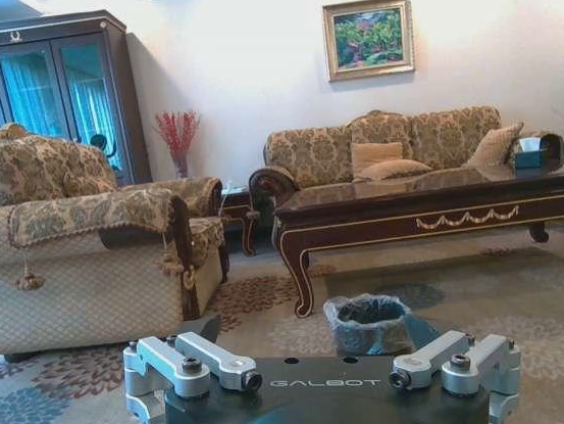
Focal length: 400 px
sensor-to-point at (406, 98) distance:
3.76 meters.
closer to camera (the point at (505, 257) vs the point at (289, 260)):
The point at (289, 260).
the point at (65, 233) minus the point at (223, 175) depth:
-2.35 meters.
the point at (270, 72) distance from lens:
3.77 meters.
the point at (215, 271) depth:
2.30 meters.
